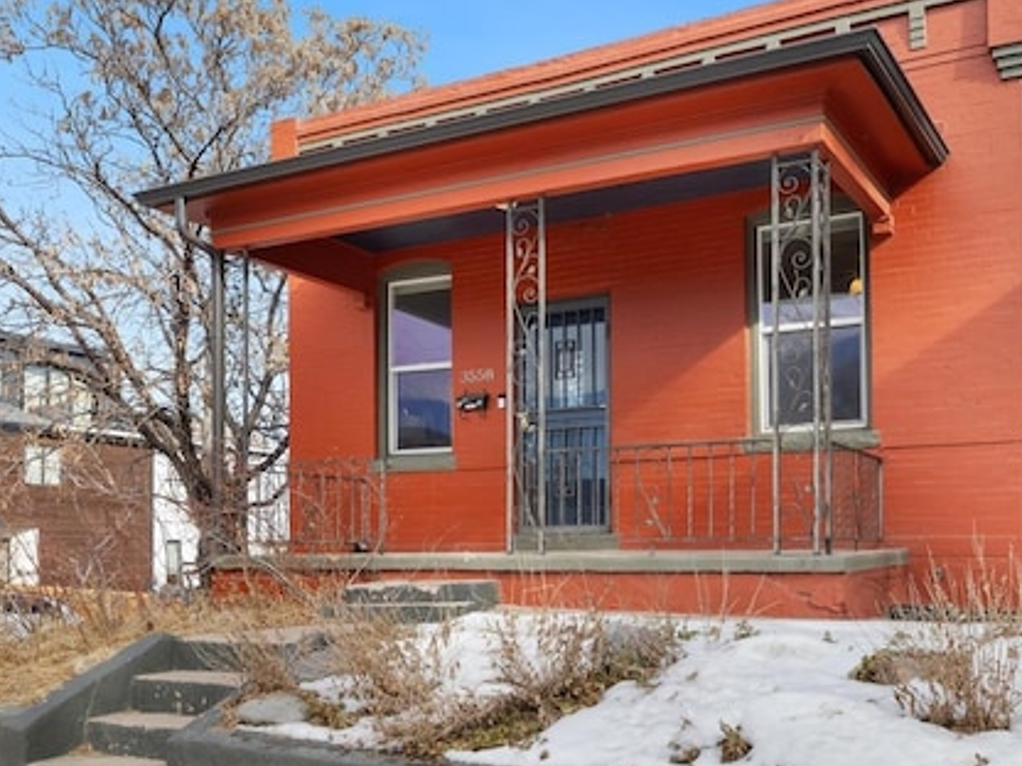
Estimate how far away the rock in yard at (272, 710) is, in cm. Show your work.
Opposite edges: (235, 711), (308, 706)
True size ≈ 38.7 cm
Size in pixels = √((308 - 235)² + (711 - 706)²) = 73 px
Focal length ≈ 1030 px
Distance = focal length · true size / size in pixels = 1030 · 38.7 / 73 = 546.0 cm
